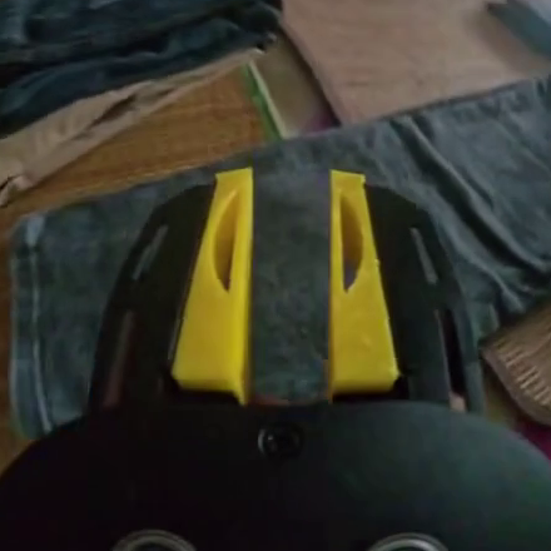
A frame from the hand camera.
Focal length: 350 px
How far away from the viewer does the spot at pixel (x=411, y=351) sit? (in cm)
~7.1 cm
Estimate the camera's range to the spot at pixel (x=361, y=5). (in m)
~0.622 m
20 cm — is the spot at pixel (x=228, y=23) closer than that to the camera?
no
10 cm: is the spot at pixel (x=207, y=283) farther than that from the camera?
no
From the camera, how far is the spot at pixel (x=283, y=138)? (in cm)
~39.3 cm
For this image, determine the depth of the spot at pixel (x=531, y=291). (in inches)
~13.0 in
